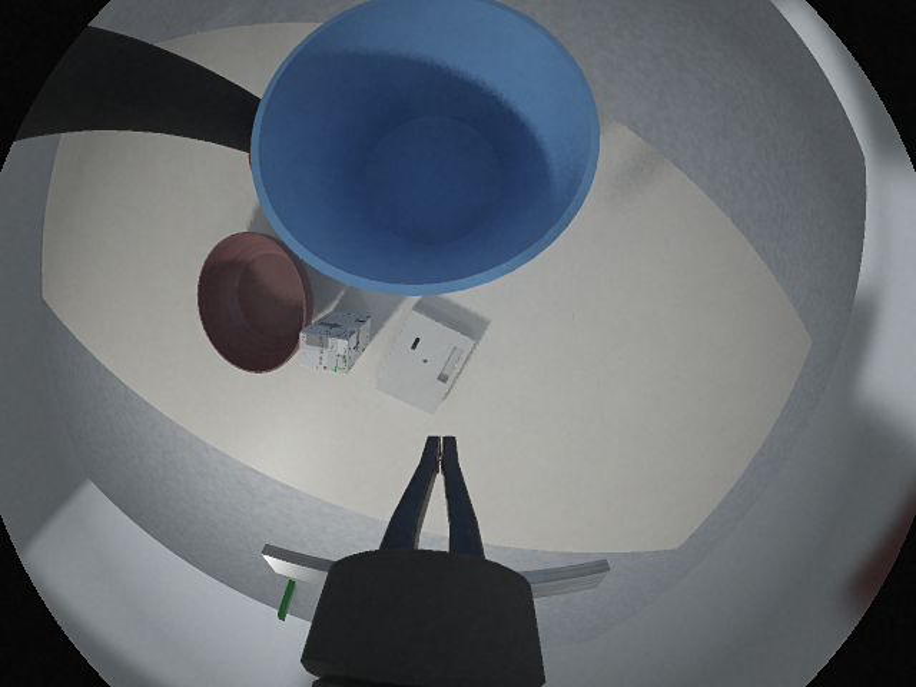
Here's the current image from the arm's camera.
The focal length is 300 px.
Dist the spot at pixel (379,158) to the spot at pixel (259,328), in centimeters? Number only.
21.1
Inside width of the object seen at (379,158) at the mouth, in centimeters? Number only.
16.0
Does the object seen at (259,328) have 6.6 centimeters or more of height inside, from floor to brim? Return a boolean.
False
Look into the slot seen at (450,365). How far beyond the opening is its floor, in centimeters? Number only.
0.5
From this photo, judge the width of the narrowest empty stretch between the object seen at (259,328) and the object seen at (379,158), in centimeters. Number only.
5.7
